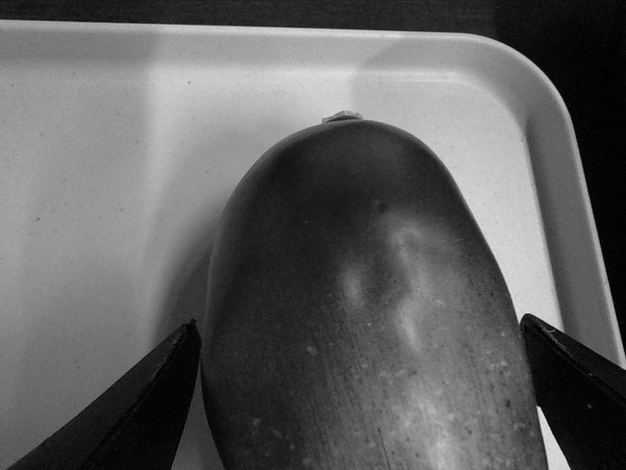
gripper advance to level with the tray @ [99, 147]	4 centimetres
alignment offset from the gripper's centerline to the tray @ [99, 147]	8 centimetres left / 3 centimetres up
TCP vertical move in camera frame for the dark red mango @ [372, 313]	up
